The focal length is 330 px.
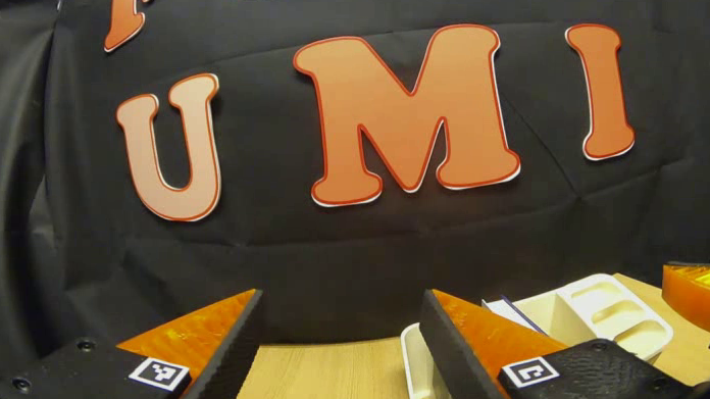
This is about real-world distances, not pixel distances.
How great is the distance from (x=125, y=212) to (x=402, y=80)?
0.698 m

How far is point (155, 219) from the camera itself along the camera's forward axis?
630 millimetres

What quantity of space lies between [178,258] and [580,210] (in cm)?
83.4

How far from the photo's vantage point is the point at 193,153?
0.567 metres

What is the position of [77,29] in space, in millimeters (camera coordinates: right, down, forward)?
(-771, -492, 529)

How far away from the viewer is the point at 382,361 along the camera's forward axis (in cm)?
60.6

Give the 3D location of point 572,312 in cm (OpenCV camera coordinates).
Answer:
(31.4, 20.2, 37.2)

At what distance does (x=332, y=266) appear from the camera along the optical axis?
0.608 metres

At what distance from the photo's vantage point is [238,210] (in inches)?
23.17

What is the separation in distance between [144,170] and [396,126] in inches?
21.01

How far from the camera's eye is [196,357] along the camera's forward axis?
0.083 m

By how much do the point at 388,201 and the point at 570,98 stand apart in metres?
0.382

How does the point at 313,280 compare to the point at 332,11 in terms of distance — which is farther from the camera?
the point at 313,280

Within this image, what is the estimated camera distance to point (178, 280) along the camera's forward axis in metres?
0.656

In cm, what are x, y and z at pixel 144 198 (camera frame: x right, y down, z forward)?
(-46.0, 1.5, 61.4)

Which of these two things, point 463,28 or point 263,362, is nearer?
point 463,28

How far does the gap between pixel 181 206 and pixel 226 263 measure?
0.532 feet

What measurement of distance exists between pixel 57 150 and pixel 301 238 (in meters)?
0.681

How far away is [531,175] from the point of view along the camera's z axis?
522 mm

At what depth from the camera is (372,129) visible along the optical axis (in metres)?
0.531

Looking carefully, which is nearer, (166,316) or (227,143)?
(227,143)
